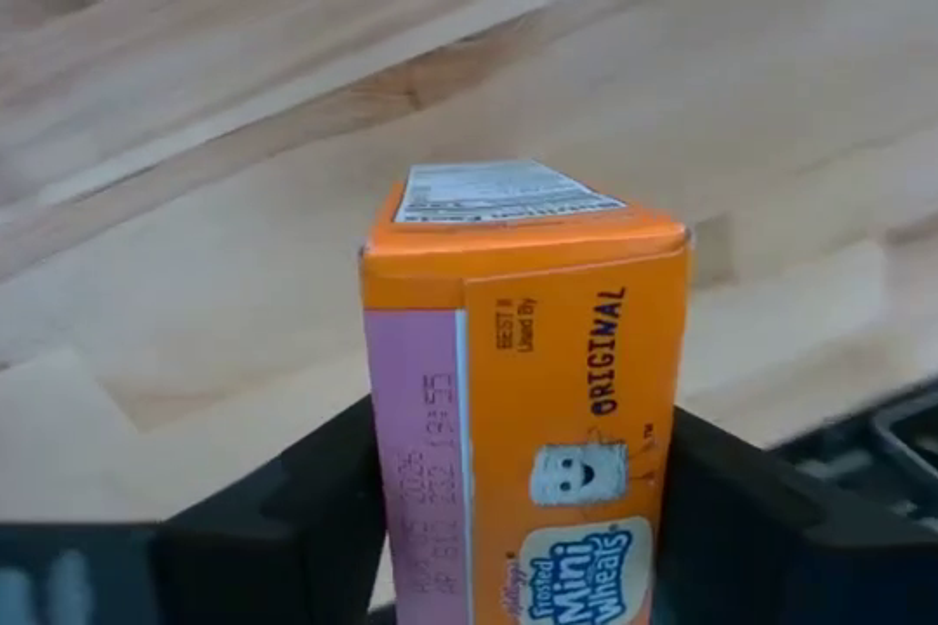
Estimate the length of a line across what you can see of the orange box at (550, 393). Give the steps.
Actual size ≈ 4.0 cm
Endpoints: (372, 393), (674, 393)
Apparent size = 674 - 372 = 302 px
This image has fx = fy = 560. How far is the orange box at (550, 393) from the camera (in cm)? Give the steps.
Depth = focal length · actual size / apparent size = 560 · 4.0 / 302 = 7.4 cm
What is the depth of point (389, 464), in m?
0.08
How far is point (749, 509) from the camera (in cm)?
6.6
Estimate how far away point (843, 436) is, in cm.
27.9
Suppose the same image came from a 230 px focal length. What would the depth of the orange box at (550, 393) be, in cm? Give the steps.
Depth = focal length · actual size / apparent size = 230 · 4.0 / 302 = 3.0 cm
